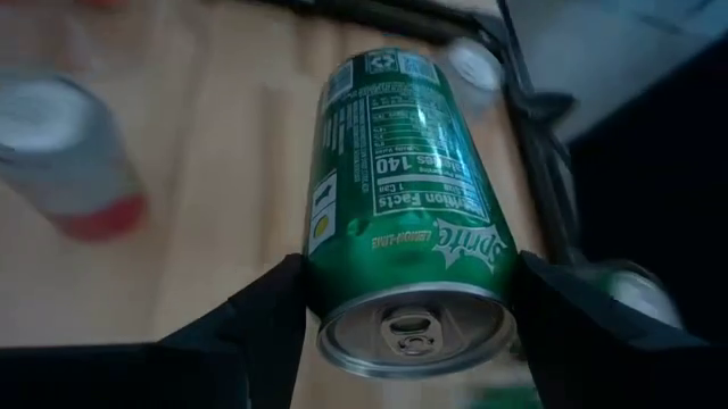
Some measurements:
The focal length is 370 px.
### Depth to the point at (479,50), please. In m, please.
About 0.34 meters.

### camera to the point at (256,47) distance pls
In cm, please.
About 42 centimeters.

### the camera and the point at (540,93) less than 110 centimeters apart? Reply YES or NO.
YES.

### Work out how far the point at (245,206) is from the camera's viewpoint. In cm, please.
About 33 centimeters.

